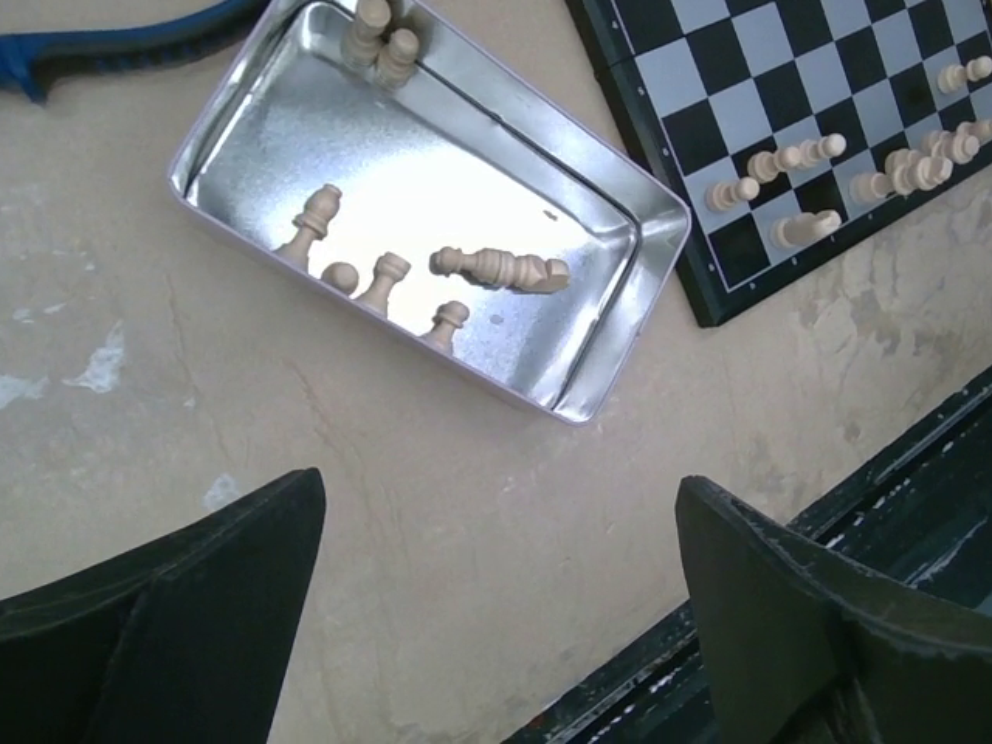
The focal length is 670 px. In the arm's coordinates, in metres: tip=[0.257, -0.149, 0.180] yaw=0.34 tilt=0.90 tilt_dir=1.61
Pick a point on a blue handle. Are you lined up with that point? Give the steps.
Blue handle: at (24, 61)
Spot straight below the gripper: (383, 428)
Offset right in the picture ≈ -0.132 m
Offset up in the picture ≈ 0.134 m
Picture right, in the arm's axes = (cos(yaw), sin(yaw)) = (cos(0.34), sin(0.34)) = (0.943, 0.333)
Picture up, in the arm's axes = (-sin(yaw), cos(yaw)) = (-0.333, 0.943)
Move = offset right · picture right + offset up · picture up = -0.132 · (0.943, 0.333) + 0.134 · (-0.333, 0.943) = (-0.169, 0.082) m
Goal = tip + move = (0.257, -0.149) + (-0.169, 0.082) = (0.088, -0.067) m
Length of the move = √((-0.169)² + 0.082²) = 0.188 m
Lined up (within 0.02 m)? 0.188 ≥ 0.02, so no
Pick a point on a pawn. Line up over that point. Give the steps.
Pawn: at (453, 313)
Spot straight below the gripper: (383, 428)
Offset right in the picture ≈ 0.029 m
Offset up in the picture ≈ 0.053 m
Picture right, in the arm's axes = (cos(yaw), sin(yaw)) = (cos(0.34), sin(0.34)) = (0.943, 0.333)
Picture up, in the arm's axes = (-sin(yaw), cos(yaw)) = (-0.333, 0.943)
Move = offset right · picture right + offset up · picture up = 0.029 · (0.943, 0.333) + 0.053 · (-0.333, 0.943) = (0.010, 0.060) m
Goal = tip + move = (0.257, -0.149) + (0.010, 0.060) = (0.267, -0.089) m
Length of the move = √(0.010² + 0.060²) = 0.061 m
Lined up before the move (within 0.02 m)? 0.061 ≥ 0.02, so no
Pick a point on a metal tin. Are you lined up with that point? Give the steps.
Metal tin: at (467, 169)
Spot straight below the gripper: (383, 428)
Offset right in the picture ≈ 0.036 m
Offset up in the picture ≈ 0.121 m
Picture right, in the arm's axes = (cos(yaw), sin(yaw)) = (cos(0.34), sin(0.34)) = (0.943, 0.333)
Picture up, in the arm's axes = (-sin(yaw), cos(yaw)) = (-0.333, 0.943)
Move = offset right · picture right + offset up · picture up = 0.036 · (0.943, 0.333) + 0.121 · (-0.333, 0.943) = (-0.006, 0.126) m
Goal = tip + move = (0.257, -0.149) + (-0.006, 0.126) = (0.251, -0.023) m
Length of the move = √((-0.006)² + 0.126²) = 0.126 m
Lined up (within 0.02 m)? 0.126 ≥ 0.02, so no
